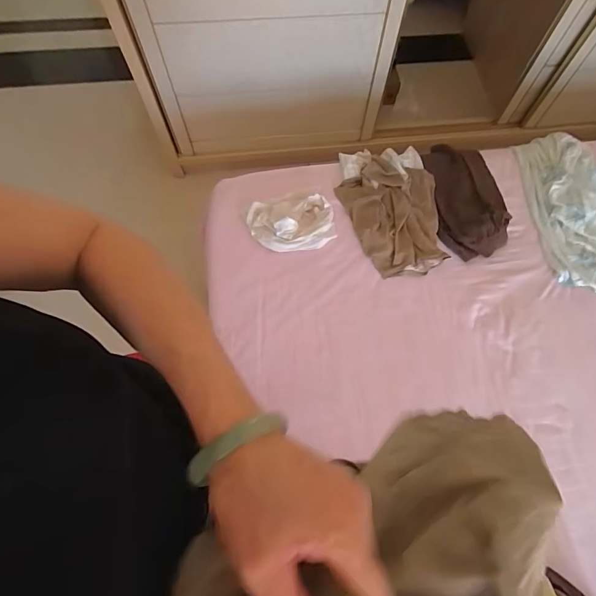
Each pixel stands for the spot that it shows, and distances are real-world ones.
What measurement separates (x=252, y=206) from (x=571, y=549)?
40.26 inches

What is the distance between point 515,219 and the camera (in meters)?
1.079

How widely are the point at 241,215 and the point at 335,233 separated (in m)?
0.253

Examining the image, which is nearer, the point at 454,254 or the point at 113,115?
the point at 454,254

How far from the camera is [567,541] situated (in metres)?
0.804

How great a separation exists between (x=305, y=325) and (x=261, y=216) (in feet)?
1.041

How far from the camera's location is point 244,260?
1.024 metres

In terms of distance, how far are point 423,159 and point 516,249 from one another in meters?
0.368

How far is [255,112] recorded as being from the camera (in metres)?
1.397

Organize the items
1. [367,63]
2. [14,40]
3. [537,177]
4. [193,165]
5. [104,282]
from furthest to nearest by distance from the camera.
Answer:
[14,40], [193,165], [367,63], [537,177], [104,282]

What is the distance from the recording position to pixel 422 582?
24.1 cm

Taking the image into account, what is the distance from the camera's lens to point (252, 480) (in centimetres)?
22.5

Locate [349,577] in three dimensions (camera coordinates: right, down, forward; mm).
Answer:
(26, 136, 203)

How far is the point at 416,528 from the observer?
26.1 cm

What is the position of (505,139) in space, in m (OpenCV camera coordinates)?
(0.887, -0.683, 1.627)

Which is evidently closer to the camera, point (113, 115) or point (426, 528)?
point (426, 528)

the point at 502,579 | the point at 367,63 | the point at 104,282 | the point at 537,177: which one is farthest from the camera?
the point at 367,63

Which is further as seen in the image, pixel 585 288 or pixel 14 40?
pixel 14 40

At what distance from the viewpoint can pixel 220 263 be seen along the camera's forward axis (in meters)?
1.014

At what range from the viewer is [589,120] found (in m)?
1.646

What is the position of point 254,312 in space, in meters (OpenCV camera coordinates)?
(-0.105, 0.031, 0.971)

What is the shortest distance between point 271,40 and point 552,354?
3.834 ft

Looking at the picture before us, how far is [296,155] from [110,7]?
0.778 m
